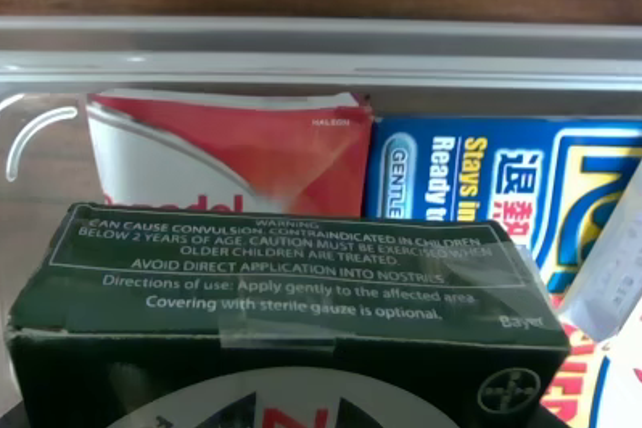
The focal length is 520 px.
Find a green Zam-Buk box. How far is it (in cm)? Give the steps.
Location: (258, 353)
Opposite edges: (10, 348), (567, 348)
Apparent size = 567 - 10 = 557 px
Physical size ≈ 6.1 cm
Distance from the camera = focal length · physical size / apparent size = 520 · 6.1 / 557 = 5.7 cm
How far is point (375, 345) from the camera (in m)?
0.056
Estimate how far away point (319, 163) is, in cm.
12.8
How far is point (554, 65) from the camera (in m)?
0.164
